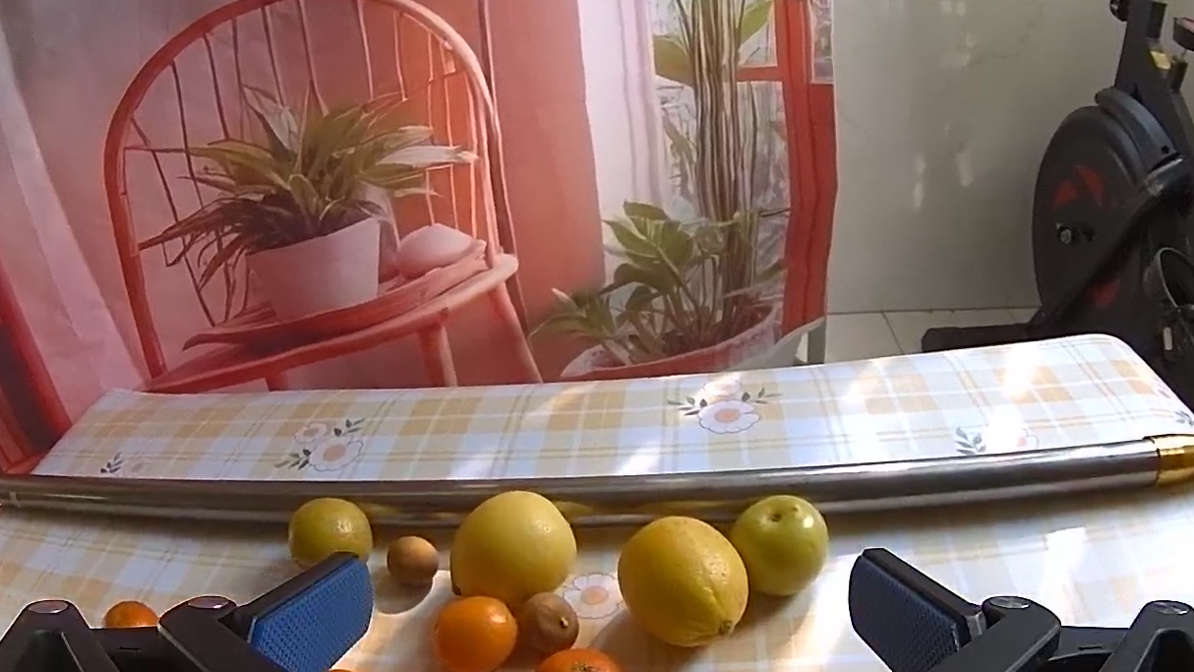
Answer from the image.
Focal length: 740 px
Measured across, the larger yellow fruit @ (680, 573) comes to fifty-two millimetres.
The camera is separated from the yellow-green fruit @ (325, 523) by three hundred fifty-eight millimetres.
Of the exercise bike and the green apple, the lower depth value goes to the green apple.
